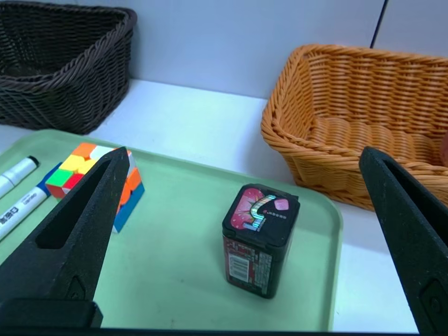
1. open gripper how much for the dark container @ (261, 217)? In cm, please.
Just about 4.2 cm.
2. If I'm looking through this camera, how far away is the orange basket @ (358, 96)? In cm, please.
I'd estimate 36.1 cm.
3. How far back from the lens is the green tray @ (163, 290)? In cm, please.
Close to 24.9 cm.
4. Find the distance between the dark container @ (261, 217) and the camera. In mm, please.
That's 197 mm.
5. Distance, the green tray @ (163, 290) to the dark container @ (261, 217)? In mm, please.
That's roughly 112 mm.
